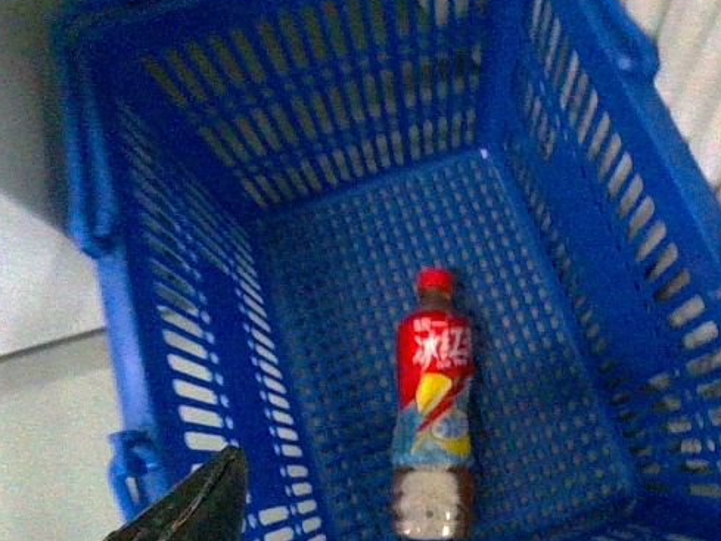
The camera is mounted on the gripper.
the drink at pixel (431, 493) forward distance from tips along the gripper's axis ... 0.253 m
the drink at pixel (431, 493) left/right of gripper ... left
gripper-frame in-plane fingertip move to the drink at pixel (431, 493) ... left 0.011 m; down 0.257 m
